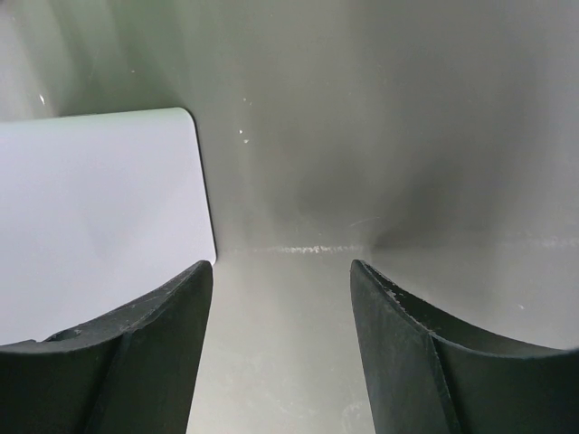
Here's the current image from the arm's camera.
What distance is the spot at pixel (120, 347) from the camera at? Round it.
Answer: 7 centimeters
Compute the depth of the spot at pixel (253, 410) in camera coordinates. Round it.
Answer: 24 centimeters
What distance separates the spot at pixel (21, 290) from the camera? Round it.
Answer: 12 centimeters
